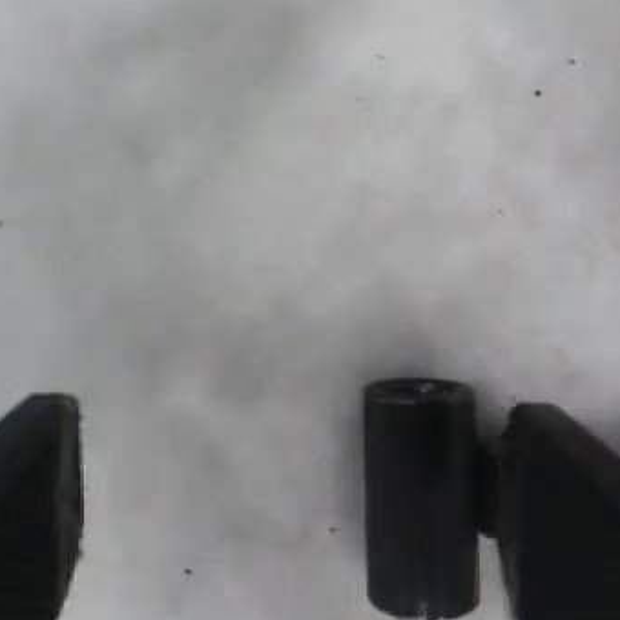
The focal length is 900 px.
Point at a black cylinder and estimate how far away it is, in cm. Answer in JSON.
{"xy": [418, 420], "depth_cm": 14.2}
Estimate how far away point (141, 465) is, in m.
0.149
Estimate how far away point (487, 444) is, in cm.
15.8
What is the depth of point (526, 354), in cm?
16.1
